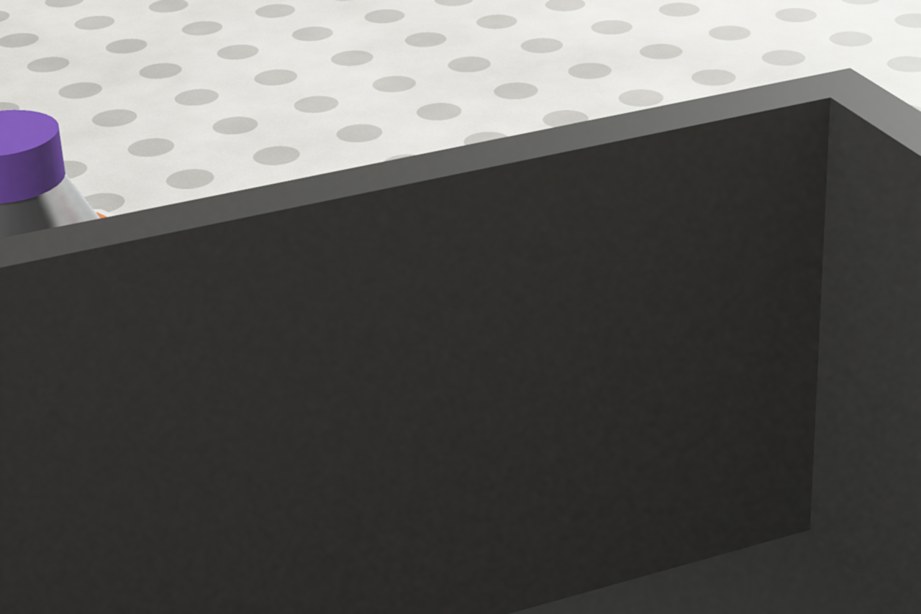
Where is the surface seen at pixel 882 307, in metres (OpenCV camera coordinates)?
(0.094, 0.000, 0.468)

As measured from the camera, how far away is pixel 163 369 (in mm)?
435

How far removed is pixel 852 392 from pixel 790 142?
0.062 meters

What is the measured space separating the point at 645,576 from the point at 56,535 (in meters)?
0.148

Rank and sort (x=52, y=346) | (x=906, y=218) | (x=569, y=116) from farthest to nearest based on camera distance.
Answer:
(x=569, y=116)
(x=906, y=218)
(x=52, y=346)

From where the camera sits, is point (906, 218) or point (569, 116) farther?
point (569, 116)

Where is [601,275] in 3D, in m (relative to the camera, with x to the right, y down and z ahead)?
(0.031, -0.007, 0.467)

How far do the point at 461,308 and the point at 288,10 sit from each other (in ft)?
1.484

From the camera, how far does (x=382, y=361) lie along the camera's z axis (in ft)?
1.491

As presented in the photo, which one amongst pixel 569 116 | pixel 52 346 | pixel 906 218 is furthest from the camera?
pixel 569 116

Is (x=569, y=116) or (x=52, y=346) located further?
(x=569, y=116)

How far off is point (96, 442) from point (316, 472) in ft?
0.168

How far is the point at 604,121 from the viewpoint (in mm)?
463

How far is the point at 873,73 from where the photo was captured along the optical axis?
0.797m

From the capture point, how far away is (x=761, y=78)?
0.797m

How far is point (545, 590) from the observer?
50.0 centimetres

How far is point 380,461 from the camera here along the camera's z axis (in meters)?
0.466

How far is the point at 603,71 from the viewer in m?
0.810

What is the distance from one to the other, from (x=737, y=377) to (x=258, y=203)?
0.130 meters

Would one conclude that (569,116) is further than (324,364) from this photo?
Yes

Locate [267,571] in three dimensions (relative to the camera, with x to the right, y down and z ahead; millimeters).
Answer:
(-43, 59, 467)

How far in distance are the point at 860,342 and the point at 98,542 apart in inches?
6.99

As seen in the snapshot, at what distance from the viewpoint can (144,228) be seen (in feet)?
1.390
